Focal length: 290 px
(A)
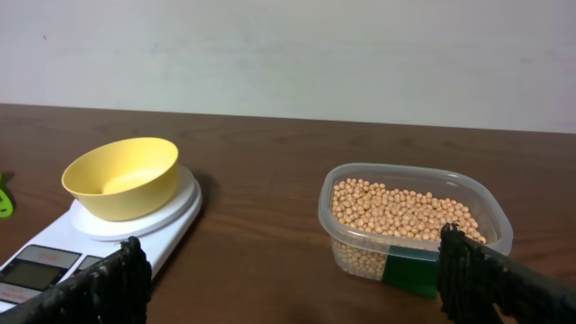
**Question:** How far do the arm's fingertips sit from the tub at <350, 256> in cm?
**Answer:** ~18.8 centimeters

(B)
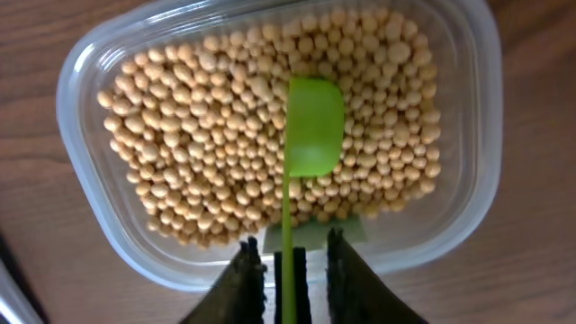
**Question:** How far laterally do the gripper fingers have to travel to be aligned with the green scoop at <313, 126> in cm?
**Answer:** 1.1 centimeters right

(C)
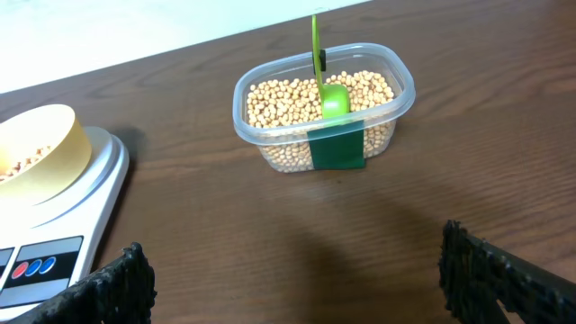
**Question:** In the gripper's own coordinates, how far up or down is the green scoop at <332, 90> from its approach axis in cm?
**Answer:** 1.7 centimeters up

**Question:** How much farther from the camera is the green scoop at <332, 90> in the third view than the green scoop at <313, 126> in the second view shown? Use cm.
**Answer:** 15.9 centimeters

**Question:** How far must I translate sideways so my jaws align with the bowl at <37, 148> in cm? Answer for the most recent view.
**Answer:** 29.3 centimeters left

